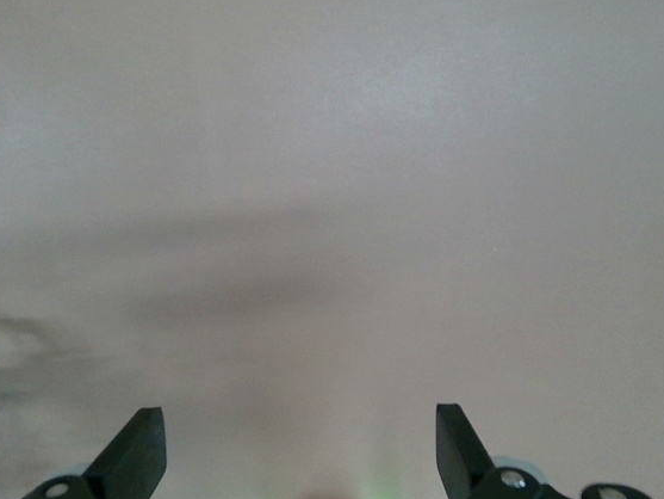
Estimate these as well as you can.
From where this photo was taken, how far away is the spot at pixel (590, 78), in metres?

It's 0.566 metres away.

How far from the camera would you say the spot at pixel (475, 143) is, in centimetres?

Roughly 58.6 centimetres from the viewpoint.

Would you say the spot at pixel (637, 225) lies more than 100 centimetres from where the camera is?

Nope.

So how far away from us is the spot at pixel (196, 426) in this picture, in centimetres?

I'd say 68.1 centimetres.

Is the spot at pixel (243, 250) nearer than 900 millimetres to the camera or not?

Yep.

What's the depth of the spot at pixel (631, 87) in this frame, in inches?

Maybe 22.4 inches.

